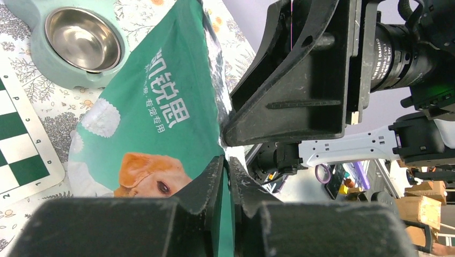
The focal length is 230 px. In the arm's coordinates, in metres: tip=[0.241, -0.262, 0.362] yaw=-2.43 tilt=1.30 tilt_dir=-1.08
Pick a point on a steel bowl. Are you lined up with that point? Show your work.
Steel bowl: at (83, 40)
Spot straight below the gripper: (103, 193)
Offset right in the picture: about -0.087 m
Offset up in the picture: about 0.269 m
Picture right, in the arm's axes = (cos(yaw), sin(yaw)) = (cos(-2.43), sin(-2.43)) = (-0.757, -0.653)
Picture up, in the arm's axes = (-sin(yaw), cos(yaw)) = (0.653, -0.757)
Move = offset right * picture right + offset up * picture up = -0.087 * (-0.757, -0.653) + 0.269 * (0.653, -0.757) = (0.242, -0.147) m
Goal = tip + move = (0.241, -0.262) + (0.242, -0.147) = (0.483, -0.409) m
Length of the move = sqrt(0.242^2 + (-0.147)^2) = 0.283 m
Lined up (within 0.02 m)? 0.283 >= 0.02, so no
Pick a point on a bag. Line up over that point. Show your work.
Bag: at (161, 102)
Spot straight below the gripper: (103, 193)
Offset right in the picture: about -0.030 m (measured in the arm's xy plane; from this camera angle, the point appears right of the landing spot)
Offset up in the picture: about 0.047 m
Picture right, in the arm's axes = (cos(yaw), sin(yaw)) = (cos(-2.43), sin(-2.43)) = (-0.757, -0.653)
Picture up, in the arm's axes = (-sin(yaw), cos(yaw)) = (0.653, -0.757)
Move = offset right * picture right + offset up * picture up = -0.030 * (-0.757, -0.653) + 0.047 * (0.653, -0.757) = (0.053, -0.016) m
Goal = tip + move = (0.241, -0.262) + (0.053, -0.016) = (0.294, -0.278) m
Length of the move = sqrt(0.053^2 + (-0.016)^2) = 0.055 m
Lined up already (within 0.02 m)? 0.055 >= 0.02, so no
